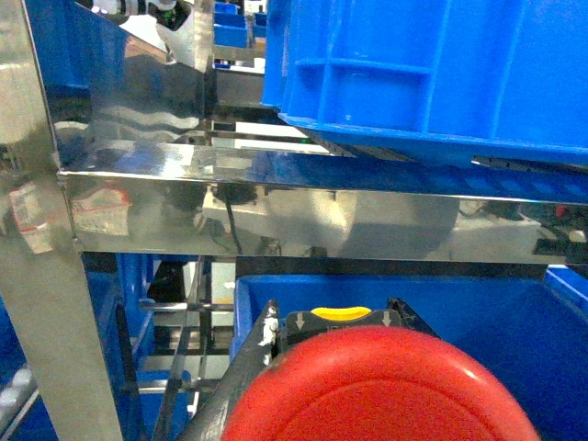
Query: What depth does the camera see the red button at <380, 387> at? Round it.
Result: 7 cm.
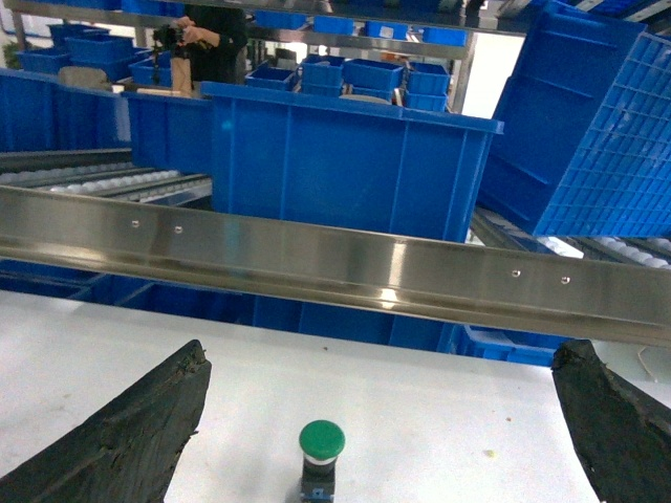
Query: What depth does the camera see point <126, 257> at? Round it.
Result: 54 cm.
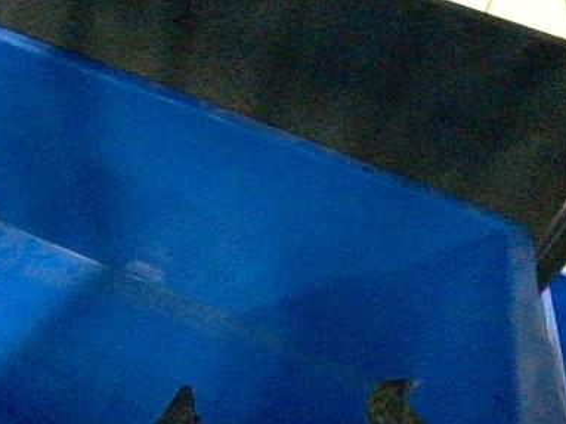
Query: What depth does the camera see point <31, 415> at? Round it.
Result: 37 cm.
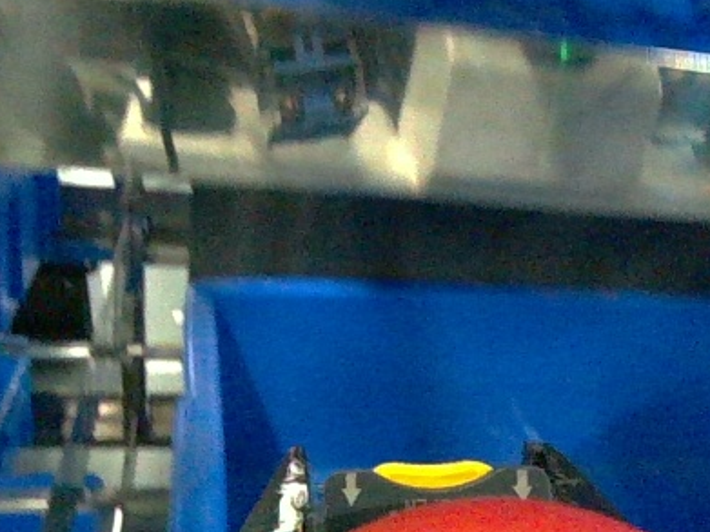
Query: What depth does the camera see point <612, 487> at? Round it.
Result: 60 cm.
